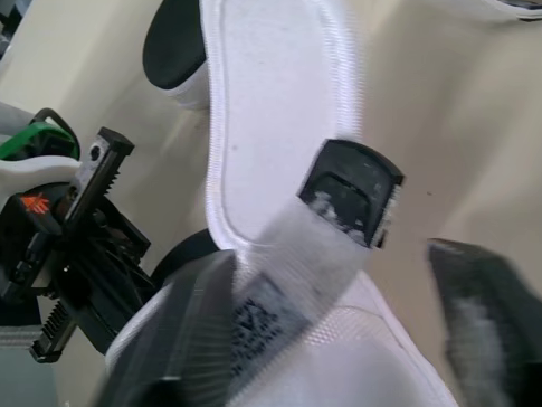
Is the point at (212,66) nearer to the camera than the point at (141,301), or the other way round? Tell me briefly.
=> The point at (212,66) is closer to the camera.
